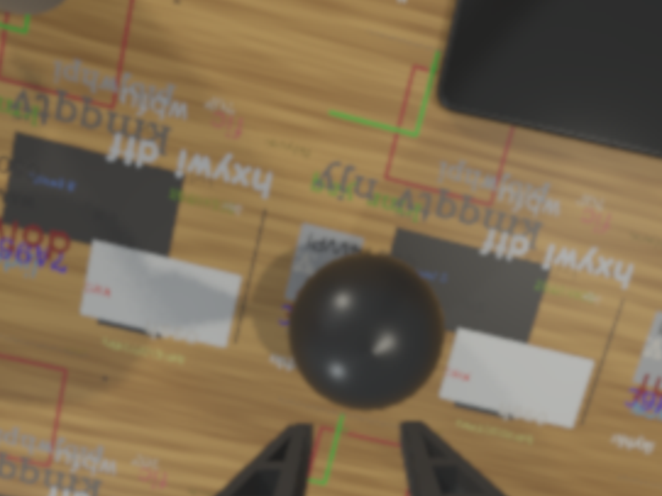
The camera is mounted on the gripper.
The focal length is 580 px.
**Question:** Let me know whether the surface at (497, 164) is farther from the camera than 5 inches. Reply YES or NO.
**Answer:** YES

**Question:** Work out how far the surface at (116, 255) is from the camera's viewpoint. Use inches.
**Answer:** ~10.9 inches

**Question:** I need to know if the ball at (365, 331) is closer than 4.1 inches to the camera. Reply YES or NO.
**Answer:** NO

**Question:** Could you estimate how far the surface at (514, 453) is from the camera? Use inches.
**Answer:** ~11.2 inches

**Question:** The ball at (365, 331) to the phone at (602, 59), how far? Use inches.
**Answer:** ~6.3 inches

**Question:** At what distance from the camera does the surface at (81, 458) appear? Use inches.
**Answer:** ~11.4 inches

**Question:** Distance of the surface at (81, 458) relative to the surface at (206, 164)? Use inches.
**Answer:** ~6.2 inches

